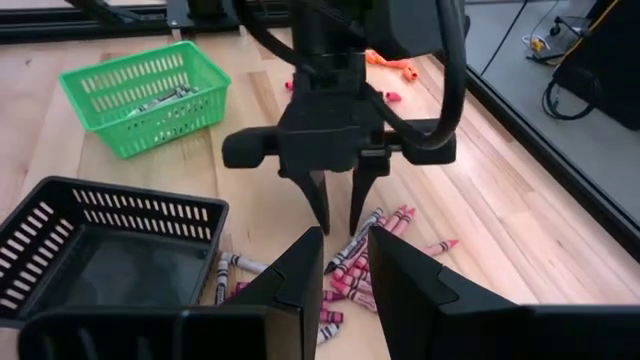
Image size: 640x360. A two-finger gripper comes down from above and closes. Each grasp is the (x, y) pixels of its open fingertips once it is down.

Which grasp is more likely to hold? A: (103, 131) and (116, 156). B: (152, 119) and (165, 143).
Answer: B

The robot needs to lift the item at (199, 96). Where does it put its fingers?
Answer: [[63, 130], [113, 113]]

